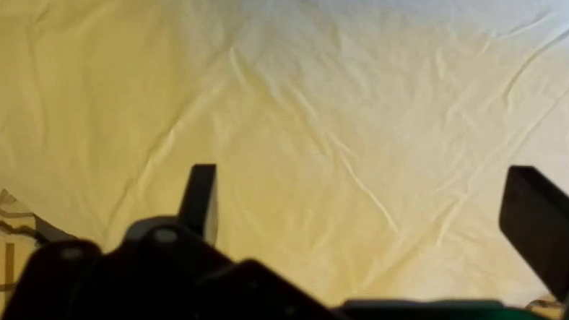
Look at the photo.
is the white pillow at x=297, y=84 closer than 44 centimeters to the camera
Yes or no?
yes
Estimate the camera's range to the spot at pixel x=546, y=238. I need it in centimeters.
14.0 centimeters
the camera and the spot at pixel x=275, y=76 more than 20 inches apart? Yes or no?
no
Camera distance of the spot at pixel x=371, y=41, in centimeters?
31.7 centimeters
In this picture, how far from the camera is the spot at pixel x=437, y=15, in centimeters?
31.5 centimeters
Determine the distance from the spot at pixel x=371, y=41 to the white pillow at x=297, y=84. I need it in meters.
0.051 meters
